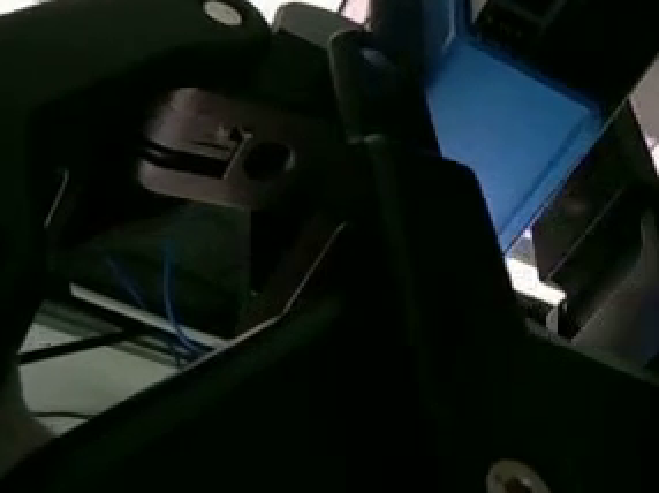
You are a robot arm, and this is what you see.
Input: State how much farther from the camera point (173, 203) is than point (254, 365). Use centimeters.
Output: 3.4 centimeters
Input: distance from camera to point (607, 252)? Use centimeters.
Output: 12.2 centimeters
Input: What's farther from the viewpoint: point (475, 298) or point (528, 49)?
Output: point (528, 49)
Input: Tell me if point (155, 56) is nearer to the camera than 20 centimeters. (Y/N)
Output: Y
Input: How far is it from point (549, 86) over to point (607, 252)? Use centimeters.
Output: 2.7 centimeters
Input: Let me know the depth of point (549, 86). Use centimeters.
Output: 10.8 centimeters
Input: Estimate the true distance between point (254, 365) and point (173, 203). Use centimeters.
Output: 3.9 centimeters
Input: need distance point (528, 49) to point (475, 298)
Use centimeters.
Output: 4.1 centimeters
